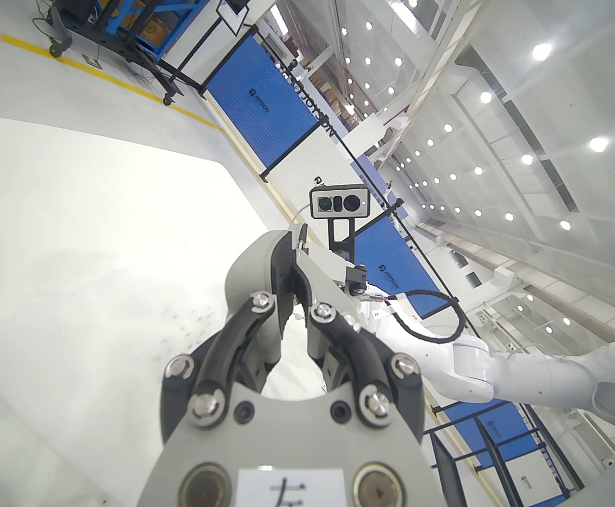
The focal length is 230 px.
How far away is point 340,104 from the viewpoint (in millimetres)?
6024

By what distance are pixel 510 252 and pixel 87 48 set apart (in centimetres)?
740.4

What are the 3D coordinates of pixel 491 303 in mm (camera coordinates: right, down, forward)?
(4366, 1128, 5005)

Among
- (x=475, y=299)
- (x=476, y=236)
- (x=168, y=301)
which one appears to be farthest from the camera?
(x=476, y=236)

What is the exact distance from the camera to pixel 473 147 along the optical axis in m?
4.477

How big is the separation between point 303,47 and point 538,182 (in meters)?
6.017

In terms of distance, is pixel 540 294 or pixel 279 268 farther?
pixel 540 294

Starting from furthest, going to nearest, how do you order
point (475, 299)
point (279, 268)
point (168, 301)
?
point (475, 299) > point (168, 301) > point (279, 268)

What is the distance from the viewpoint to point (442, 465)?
1.480 m

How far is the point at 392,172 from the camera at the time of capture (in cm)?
623.6

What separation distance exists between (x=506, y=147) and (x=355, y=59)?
3.995 meters

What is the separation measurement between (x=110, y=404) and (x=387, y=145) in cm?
691.7

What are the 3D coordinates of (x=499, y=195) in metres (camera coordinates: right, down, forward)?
(4.258, -1.224, 4.640)

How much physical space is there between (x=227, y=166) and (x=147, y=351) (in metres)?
2.501

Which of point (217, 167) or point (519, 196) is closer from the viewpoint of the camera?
point (217, 167)

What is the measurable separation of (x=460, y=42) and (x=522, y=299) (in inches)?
204.36

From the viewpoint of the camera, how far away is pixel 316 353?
0.092m

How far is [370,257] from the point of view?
2.984 meters

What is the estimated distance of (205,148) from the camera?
225.5cm

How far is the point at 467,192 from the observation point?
5445mm

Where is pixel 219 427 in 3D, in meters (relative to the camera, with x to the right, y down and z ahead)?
(-0.020, 0.044, 0.056)

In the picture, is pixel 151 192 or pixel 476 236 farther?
pixel 476 236

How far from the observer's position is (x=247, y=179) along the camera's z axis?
2.701 m
